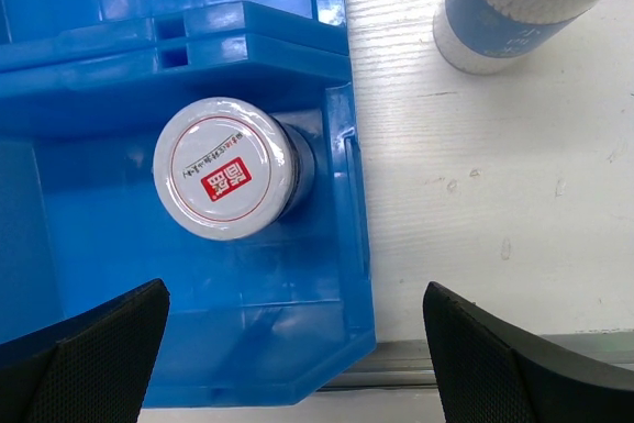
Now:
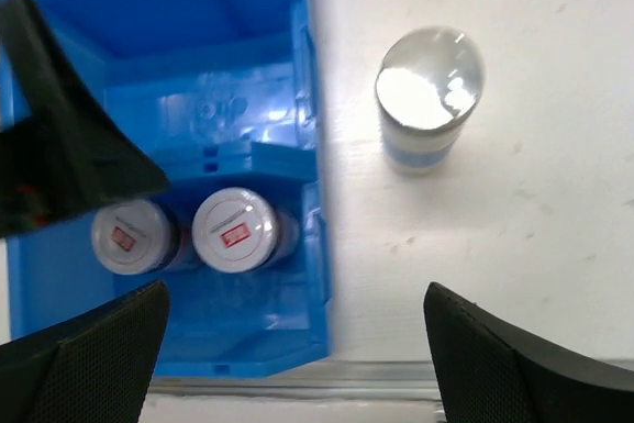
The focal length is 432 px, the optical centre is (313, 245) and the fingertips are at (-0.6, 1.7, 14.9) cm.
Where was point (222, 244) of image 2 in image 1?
[206, 194]
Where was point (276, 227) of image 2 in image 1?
[291, 163]
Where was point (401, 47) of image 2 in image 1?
out of view
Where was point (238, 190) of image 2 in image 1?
[225, 102]
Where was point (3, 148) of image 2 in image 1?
out of view
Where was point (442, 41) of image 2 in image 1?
out of view
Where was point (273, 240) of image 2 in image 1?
[288, 185]
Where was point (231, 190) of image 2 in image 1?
[212, 102]
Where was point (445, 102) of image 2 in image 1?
out of view
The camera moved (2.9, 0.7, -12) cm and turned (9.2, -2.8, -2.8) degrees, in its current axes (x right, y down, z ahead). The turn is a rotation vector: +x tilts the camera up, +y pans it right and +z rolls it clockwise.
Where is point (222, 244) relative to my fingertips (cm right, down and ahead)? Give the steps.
Same point in image 1: (206, 194)
Lens distortion: small
Corrected for the turn = (206, 194) rotated by (-9.2, 2.8, 2.8) degrees = (230, 259)
Shift in y = 259 - 244 = 15 px
Pixels from centre = 259 - 245 = 14 px
Depth = (focal length * move down - pixels from centre * move ahead) / shift = (432 * 0.7 - 14 * (-12)) / 15 = (302.4 - (-168)) / 15 = 470.4 / 15 = 31.4 cm
Right of the camera = (x - centre x) * depth / focal length = (222 - 313) * 31.4 / 432 = -6.6 cm
Down from the camera = (y - centre y) * depth / focal length = (244 - 245) * 31.4 / 432 = -0.1 cm
Offset = (right, down, depth) - fingertips = (-6.6, -0.1, 31.4) - (-0.6, 1.7, 14.9) = (-6.0, -1.8, 16.5) cm
Between the fingers? no
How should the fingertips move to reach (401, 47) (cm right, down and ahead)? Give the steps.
Same point in image 1: out of view, so can't triangulate
Depth: about 23.9 cm
Right of the camera = (x - centre x) * depth / focal length = (401 - 313) * 23.9 / 432 = 4.9 cm
Down from the camera = (y - centre y) * depth / focal length = (47 - 245) * 23.9 / 432 = -11.0 cm
Offset = (right, down, depth) - fingertips = (4.9, -11.0, 23.9) - (-0.6, 1.7, 14.9) = (5.5, -12.7, 9.0) cm
Between the fingers? no
